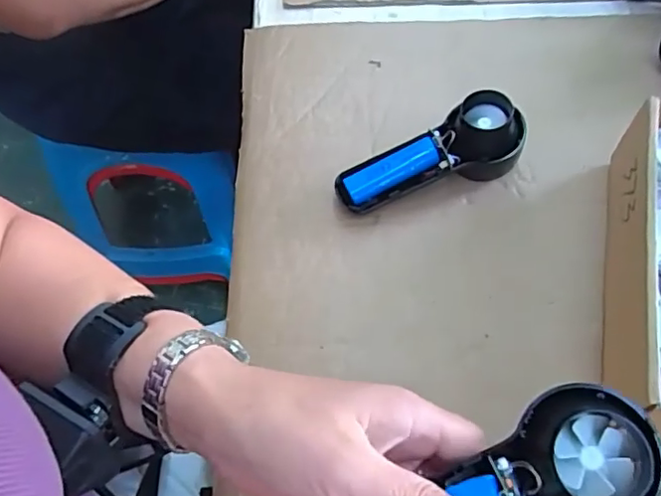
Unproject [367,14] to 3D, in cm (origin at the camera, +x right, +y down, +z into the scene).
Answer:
(3.7, -23.0, 56.3)

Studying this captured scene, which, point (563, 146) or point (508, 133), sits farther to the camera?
point (563, 146)

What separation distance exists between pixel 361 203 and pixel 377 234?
2.7 centimetres

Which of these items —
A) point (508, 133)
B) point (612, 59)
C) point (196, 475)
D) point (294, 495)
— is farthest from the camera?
point (612, 59)

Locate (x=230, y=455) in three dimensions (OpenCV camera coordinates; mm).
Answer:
(-44, 92, 257)

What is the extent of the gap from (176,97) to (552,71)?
0.435m

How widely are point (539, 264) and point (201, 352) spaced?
0.257 metres

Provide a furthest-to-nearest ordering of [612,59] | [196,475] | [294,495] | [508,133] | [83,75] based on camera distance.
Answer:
1. [83,75]
2. [612,59]
3. [196,475]
4. [508,133]
5. [294,495]

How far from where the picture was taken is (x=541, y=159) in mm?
460

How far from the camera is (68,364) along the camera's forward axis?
30.5 cm

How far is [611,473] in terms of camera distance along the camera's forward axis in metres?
0.235

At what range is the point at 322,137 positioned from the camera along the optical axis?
482 millimetres

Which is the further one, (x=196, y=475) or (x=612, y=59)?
(x=612, y=59)

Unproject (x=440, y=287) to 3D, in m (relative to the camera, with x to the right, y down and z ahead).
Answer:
(0.080, 0.029, 0.412)

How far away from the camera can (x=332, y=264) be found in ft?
1.389

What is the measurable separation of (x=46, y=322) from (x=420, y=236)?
25.5cm

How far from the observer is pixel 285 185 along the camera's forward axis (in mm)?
457

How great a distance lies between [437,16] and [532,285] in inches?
11.86

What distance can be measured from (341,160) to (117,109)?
0.388 meters

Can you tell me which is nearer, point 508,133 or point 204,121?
point 508,133

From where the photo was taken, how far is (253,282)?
16.34 inches

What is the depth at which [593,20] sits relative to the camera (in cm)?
54.6

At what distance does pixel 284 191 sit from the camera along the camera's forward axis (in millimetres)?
453
